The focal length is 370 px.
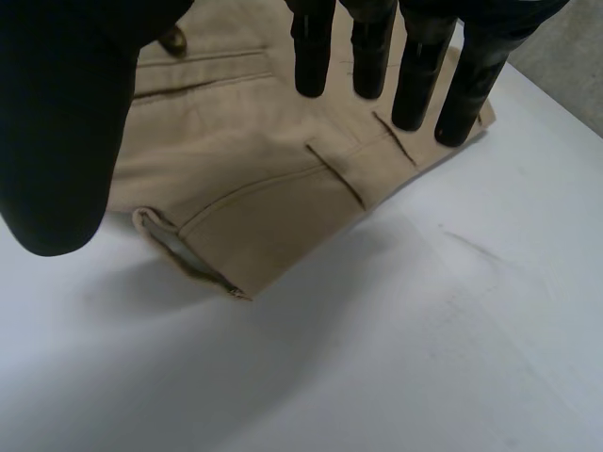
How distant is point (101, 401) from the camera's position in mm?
119

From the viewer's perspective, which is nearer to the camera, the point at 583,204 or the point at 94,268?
the point at 94,268

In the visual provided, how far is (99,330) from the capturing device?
0.433ft

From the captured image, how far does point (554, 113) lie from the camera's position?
548 mm

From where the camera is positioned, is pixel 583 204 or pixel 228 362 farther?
pixel 583 204

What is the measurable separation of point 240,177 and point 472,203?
0.182m

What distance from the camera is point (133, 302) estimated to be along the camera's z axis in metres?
0.143

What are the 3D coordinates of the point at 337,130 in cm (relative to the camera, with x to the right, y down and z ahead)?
(2.8, -6.6, 26.3)

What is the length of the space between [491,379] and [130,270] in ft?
0.581

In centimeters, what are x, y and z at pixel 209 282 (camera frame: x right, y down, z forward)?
(-3.8, 2.5, 15.7)

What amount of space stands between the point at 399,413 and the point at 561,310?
0.514 ft

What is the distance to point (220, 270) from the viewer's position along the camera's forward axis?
16.2cm

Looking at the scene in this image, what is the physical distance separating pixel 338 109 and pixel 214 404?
21.6 cm

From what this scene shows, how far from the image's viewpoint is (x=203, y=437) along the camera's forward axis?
0.404 ft

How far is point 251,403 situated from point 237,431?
1.0 cm

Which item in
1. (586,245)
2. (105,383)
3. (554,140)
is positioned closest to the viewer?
(105,383)

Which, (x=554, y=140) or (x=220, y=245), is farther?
(x=554, y=140)

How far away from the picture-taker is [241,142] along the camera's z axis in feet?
0.730

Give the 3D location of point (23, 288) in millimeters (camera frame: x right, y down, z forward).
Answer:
(-99, 24, 132)

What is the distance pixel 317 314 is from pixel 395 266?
0.201 ft

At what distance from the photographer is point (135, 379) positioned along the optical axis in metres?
0.127

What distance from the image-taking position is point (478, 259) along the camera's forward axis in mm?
240

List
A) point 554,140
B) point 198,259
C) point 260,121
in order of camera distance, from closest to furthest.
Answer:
point 198,259
point 260,121
point 554,140
